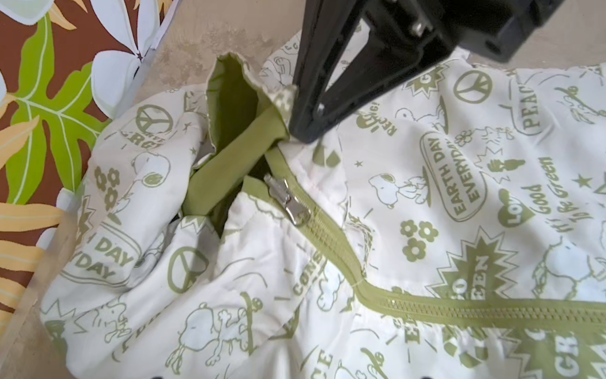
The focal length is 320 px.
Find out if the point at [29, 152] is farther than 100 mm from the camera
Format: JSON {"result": true}
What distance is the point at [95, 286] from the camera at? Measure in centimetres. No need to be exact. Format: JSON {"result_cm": 18}
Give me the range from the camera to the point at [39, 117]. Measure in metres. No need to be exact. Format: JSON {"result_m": 0.33}
